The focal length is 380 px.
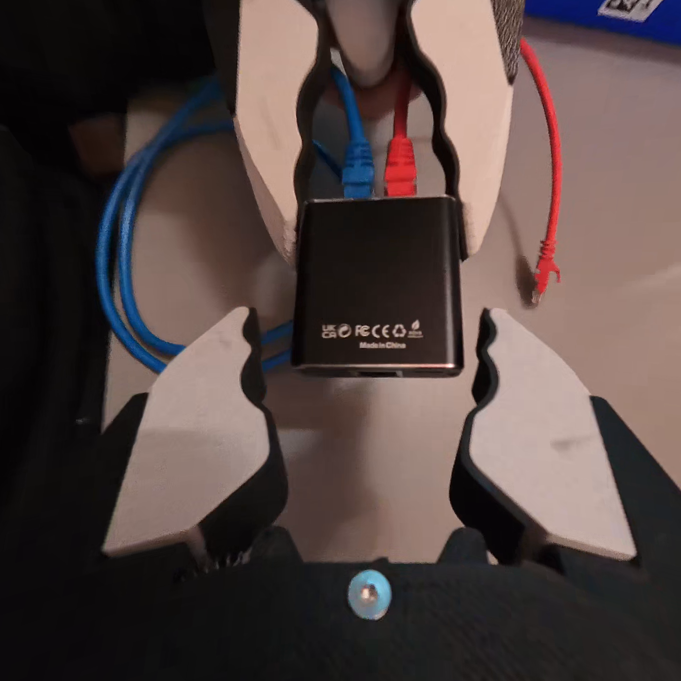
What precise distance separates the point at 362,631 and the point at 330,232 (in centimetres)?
10.4

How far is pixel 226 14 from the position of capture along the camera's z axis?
12.5 centimetres

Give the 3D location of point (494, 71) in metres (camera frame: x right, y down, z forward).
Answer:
(0.050, -0.087, 0.116)

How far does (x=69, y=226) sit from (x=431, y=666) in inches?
11.92

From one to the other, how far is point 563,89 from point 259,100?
10.73 inches

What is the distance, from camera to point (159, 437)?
0.265 ft

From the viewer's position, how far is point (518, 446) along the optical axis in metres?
0.073

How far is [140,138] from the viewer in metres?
0.238

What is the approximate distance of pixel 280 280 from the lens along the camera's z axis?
0.231m

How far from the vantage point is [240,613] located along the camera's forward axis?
0.165ft

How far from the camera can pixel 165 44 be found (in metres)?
0.215

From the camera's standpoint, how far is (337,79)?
0.496ft

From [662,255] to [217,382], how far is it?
320 millimetres

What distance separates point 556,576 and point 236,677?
4.5 cm

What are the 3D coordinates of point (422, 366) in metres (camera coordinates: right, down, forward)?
(0.024, 0.007, 0.108)

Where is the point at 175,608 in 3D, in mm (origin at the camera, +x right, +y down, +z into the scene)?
(-21, 34, 51)

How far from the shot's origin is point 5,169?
0.237m

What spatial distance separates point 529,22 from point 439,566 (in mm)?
391
